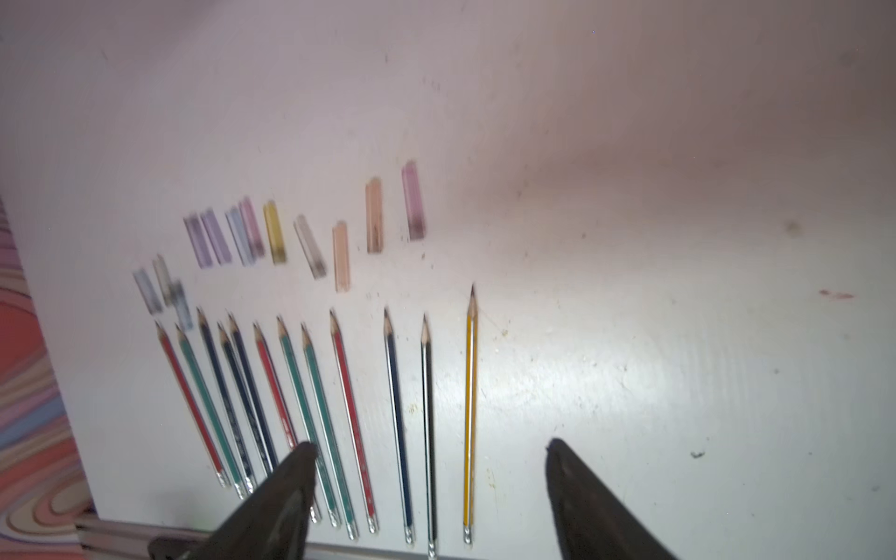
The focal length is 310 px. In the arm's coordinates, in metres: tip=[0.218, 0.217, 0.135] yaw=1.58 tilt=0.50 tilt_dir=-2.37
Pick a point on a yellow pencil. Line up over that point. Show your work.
Yellow pencil: pixel (471, 310)
Where the gripper would land: (501, 338)
Gap right in the picture ≈ -0.022 m
Gap up in the picture ≈ 0.017 m
Picture right, in the arm's axes = (cos(yaw), sin(yaw)) = (cos(1.58), sin(1.58)) = (-0.009, 1.000)
Picture up, in the arm's axes = (-sin(yaw), cos(yaw)) = (-1.000, -0.009)
Move = gap right × picture right + gap up × picture up = -0.022 × (-0.009, 1.000) + 0.017 × (-1.000, -0.009) = (-0.017, -0.022) m
Goal = tip + move = (0.218, 0.217) + (-0.017, -0.022) = (0.201, 0.195) m
Distance to move = √((-0.017)² + (-0.022)²) = 0.028 m
Lined up to begin with (within 0.02 m)? 0.028 ≥ 0.02, so no
